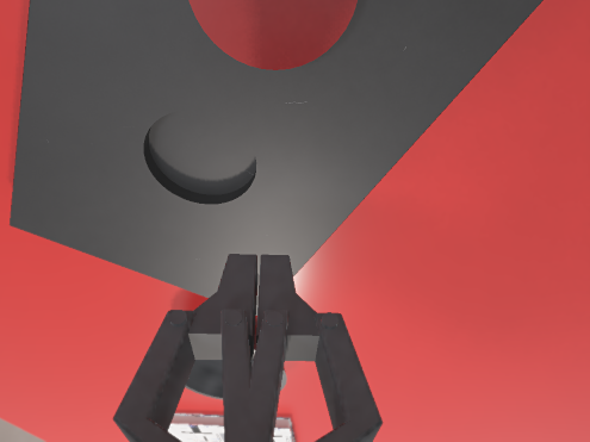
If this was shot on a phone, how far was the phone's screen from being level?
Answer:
~43°.
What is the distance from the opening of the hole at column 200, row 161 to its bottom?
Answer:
~7 millimeters.
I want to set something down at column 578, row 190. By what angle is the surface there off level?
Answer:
~0°.
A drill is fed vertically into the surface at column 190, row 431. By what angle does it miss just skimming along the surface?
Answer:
~90°.
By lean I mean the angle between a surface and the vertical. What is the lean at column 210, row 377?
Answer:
~34°.
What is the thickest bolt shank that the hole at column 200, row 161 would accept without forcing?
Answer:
~46 millimeters.
